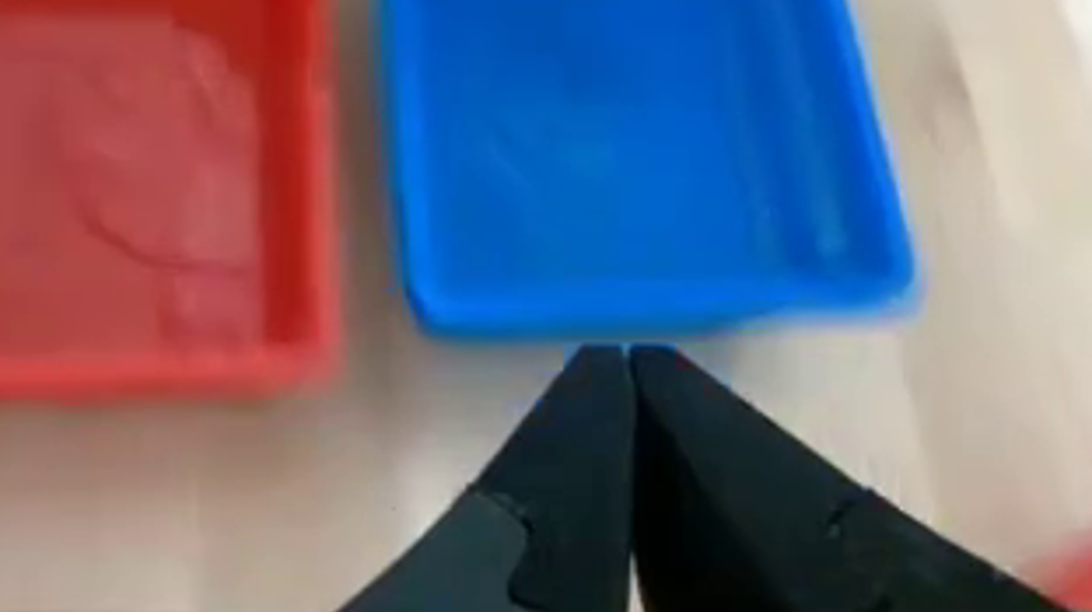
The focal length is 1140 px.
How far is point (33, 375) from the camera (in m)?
0.204
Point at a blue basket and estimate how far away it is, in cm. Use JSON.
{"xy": [642, 176], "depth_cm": 31.4}
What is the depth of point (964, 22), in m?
0.370
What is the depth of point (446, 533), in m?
0.068
